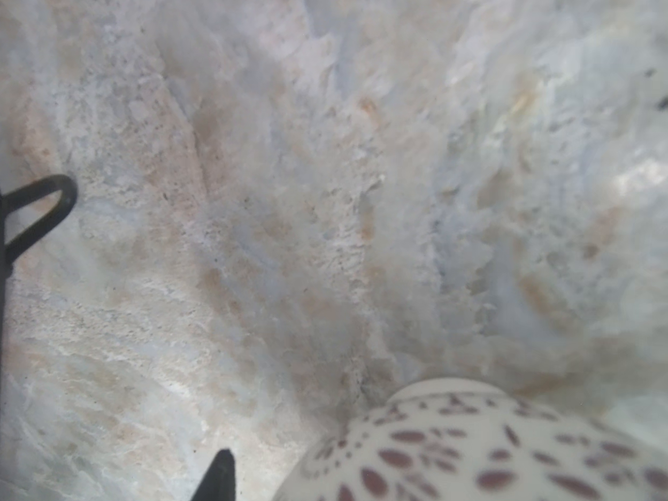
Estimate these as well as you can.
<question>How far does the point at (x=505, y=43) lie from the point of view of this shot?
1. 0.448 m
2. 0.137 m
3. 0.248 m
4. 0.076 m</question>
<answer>4. 0.076 m</answer>
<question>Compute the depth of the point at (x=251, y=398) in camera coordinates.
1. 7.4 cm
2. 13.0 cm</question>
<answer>2. 13.0 cm</answer>
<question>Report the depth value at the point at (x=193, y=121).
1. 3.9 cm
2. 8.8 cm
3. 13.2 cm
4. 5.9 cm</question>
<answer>2. 8.8 cm</answer>
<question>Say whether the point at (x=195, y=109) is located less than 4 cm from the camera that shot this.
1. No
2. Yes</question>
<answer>1. No</answer>
